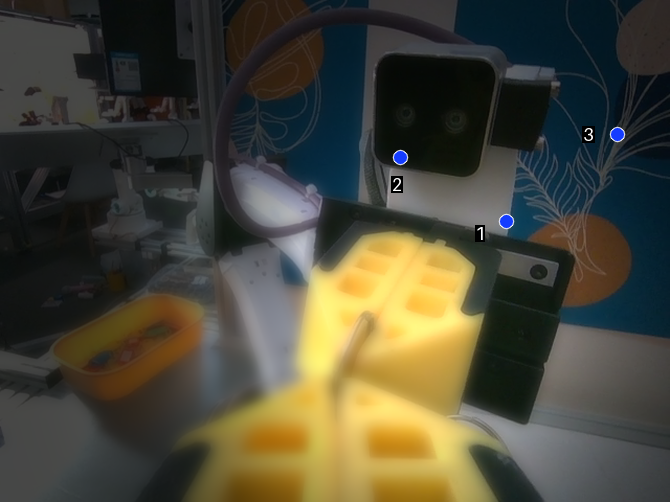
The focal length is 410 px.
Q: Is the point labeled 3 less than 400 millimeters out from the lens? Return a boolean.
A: False
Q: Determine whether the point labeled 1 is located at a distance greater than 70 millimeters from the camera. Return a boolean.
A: True
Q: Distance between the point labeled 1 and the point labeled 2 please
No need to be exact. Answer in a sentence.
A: That's roughly 49 millimeters.
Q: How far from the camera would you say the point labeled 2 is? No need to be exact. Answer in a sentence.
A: It's 155 millimeters away.
